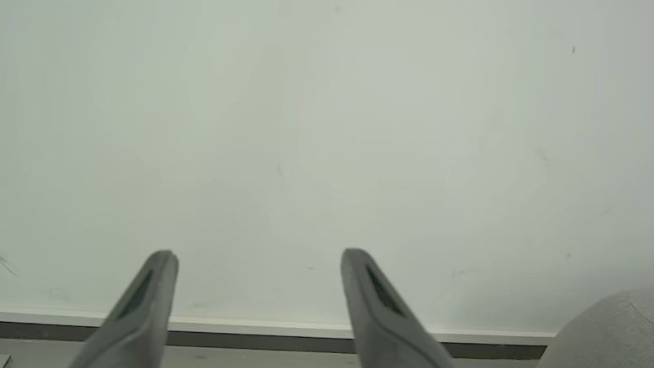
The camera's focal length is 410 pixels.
**How far is the spot at pixel (x=284, y=156) from where the picture was taken, in centimeters?**
Approximately 65.2cm.

**Where along the depth axis is the spot at pixel (x=181, y=232), counting from the camera, in centimeters?**
Approximately 66.1cm.

**Find out if the spot at pixel (x=19, y=147) is farther than 20cm from the camera
(yes/no)**
Yes.

**Between the spot at pixel (x=265, y=52) and the spot at pixel (x=140, y=349), which is further from where the shot was taken?**
The spot at pixel (x=265, y=52).

**How far back from the lens is the spot at pixel (x=42, y=171), in centimeters?**
Approximately 57.8cm.

**Say the depth of the spot at pixel (x=273, y=162). (in centimeters)**
Approximately 65.2cm.

**What's the 3D distance the spot at pixel (x=19, y=147) to the spot at pixel (x=265, y=52), in centimeters?**
Approximately 40.0cm.

